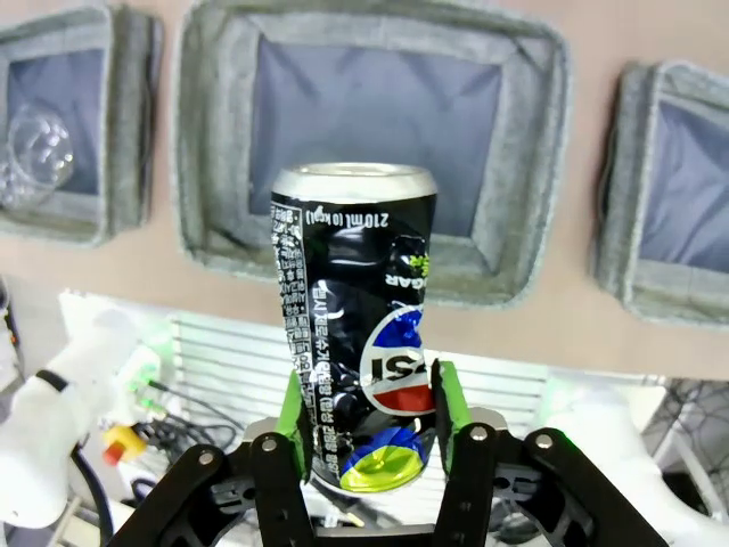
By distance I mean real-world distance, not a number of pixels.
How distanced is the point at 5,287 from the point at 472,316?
2282mm

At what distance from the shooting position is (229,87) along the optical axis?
322 mm

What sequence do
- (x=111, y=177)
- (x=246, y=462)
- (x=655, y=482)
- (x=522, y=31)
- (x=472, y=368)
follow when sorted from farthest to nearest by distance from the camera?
(x=472, y=368) > (x=655, y=482) > (x=111, y=177) > (x=522, y=31) > (x=246, y=462)

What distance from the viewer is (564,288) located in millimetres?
380

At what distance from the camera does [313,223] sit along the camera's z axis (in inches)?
3.99

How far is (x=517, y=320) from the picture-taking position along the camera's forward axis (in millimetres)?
398

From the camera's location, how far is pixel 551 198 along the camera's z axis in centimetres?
27.6

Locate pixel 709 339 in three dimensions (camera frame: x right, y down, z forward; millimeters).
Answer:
(430, 70, 385)

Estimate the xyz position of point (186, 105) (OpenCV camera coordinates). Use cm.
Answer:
(-13.4, -13.4, 27.8)

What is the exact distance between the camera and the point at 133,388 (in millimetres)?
583

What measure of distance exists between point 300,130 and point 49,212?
321mm

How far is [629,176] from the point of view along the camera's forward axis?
28.5 centimetres

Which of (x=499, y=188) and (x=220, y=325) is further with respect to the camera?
(x=220, y=325)

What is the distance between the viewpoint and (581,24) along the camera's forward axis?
281 mm

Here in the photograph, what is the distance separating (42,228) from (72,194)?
6.1cm

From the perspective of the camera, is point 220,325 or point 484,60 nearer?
point 484,60

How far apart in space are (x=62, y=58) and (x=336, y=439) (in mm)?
476

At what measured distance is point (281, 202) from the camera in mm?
104

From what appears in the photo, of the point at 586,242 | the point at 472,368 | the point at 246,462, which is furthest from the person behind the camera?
the point at 472,368

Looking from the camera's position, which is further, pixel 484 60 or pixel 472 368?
pixel 472 368

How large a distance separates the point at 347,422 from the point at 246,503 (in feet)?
0.127

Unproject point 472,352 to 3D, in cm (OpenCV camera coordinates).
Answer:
(11.3, 7.2, 41.7)

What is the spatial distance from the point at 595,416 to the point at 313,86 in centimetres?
58.5
